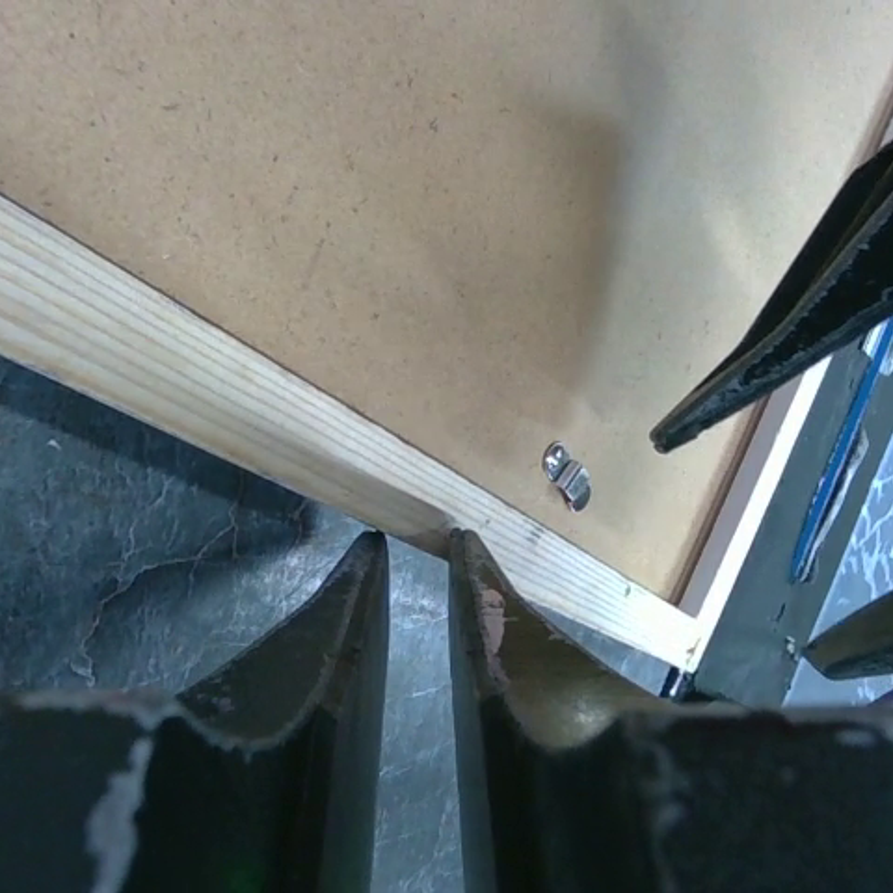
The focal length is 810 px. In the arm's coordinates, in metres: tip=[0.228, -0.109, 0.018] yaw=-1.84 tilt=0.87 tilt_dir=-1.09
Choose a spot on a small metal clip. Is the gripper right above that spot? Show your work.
Small metal clip: pixel (562, 469)
Going straight down, the gripper lands at: (414, 549)
Error right in the picture ≈ 0.049 m
Error up in the picture ≈ 0.001 m
Picture right, in the arm's axes = (cos(yaw), sin(yaw)) = (cos(-1.84), sin(-1.84)) = (-0.266, -0.964)
Picture up, in the arm's axes = (-sin(yaw), cos(yaw)) = (0.964, -0.266)
Move = error right × picture right + error up × picture up = 0.049 × (-0.266, -0.964) + 0.001 × (0.964, -0.266) = (-0.012, -0.048) m
Goal = tip + move = (0.228, -0.109) + (-0.012, -0.048) = (0.216, -0.157) m
Length of the move = √((-0.012)² + (-0.048)²) = 0.049 m
Lined up (within 0.02 m)? 0.049 ≥ 0.02, so no
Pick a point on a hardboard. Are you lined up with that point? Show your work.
Hardboard: pixel (480, 199)
Going straight down, the gripper lands at: (414, 549)
Error right in the picture ≈ 0.021 m
Error up in the picture ≈ 0.061 m
Picture right, in the arm's axes = (cos(yaw), sin(yaw)) = (cos(-1.84), sin(-1.84)) = (-0.266, -0.964)
Picture up, in the arm's axes = (-sin(yaw), cos(yaw)) = (0.964, -0.266)
Move = error right × picture right + error up × picture up = 0.021 × (-0.266, -0.964) + 0.061 × (0.964, -0.266) = (0.053, -0.036) m
Goal = tip + move = (0.228, -0.109) + (0.053, -0.036) = (0.281, -0.145) m
Length of the move = √(0.053² + (-0.036)²) = 0.064 m
Lined up (within 0.02 m)? 0.064 ≥ 0.02, so no
